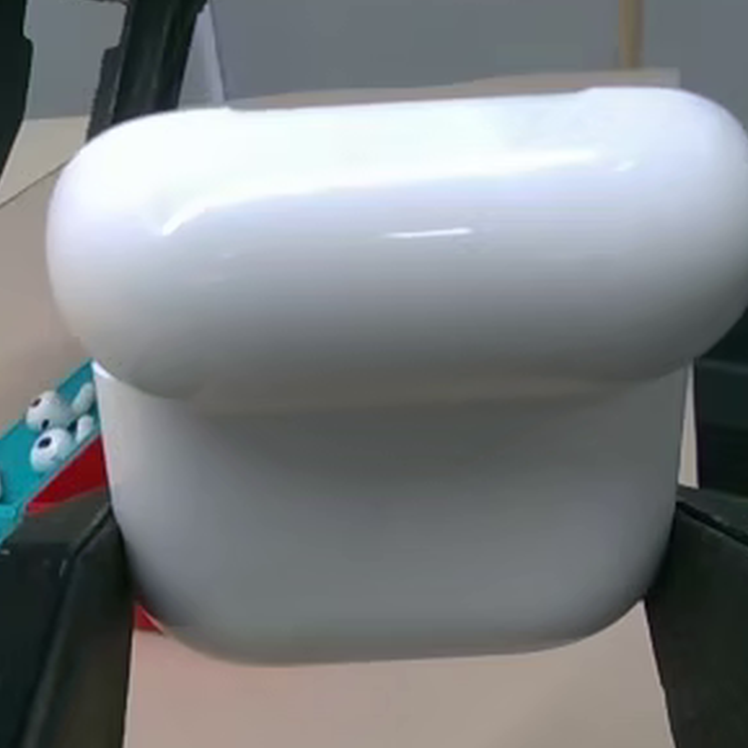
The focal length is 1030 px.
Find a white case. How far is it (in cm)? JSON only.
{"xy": [399, 332], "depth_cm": 6.8}
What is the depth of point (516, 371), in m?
0.070
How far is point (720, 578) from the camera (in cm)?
8.1
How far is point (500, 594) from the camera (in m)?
0.087
